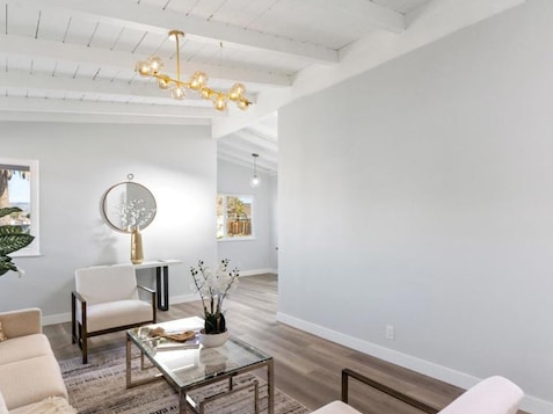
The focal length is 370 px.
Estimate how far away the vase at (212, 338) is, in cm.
243.4
